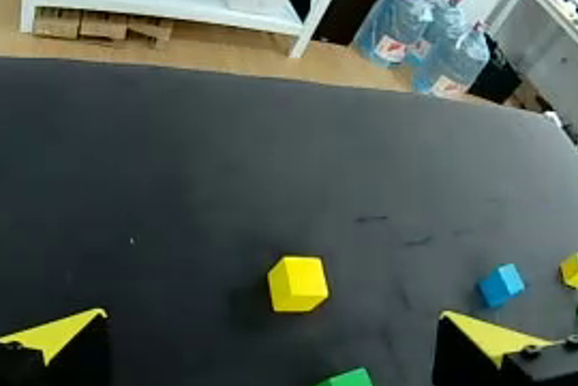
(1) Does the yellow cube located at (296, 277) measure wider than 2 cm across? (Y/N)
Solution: Y
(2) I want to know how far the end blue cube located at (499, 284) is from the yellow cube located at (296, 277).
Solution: Roughly 22.5 cm
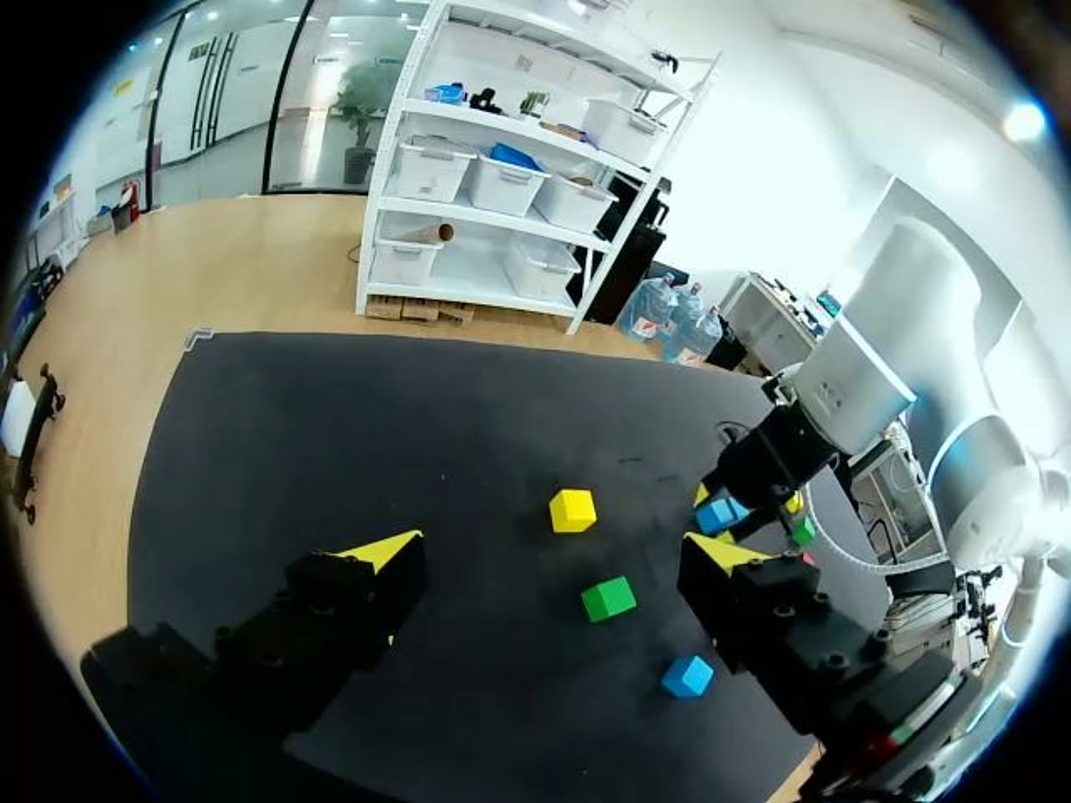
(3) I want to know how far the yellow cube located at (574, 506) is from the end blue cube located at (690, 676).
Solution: Roughly 19.4 cm
